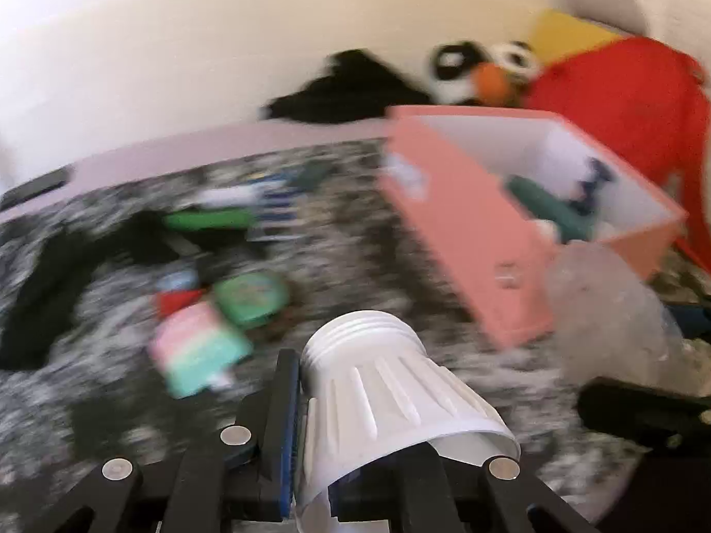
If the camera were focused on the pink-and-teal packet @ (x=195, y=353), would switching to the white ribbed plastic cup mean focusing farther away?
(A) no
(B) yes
A

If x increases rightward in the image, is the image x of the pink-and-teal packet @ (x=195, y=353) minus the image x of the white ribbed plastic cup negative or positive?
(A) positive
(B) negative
B

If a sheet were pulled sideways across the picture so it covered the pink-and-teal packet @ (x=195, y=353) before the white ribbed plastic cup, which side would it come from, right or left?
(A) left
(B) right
A

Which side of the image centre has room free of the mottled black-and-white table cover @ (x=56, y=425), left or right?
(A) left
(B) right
B

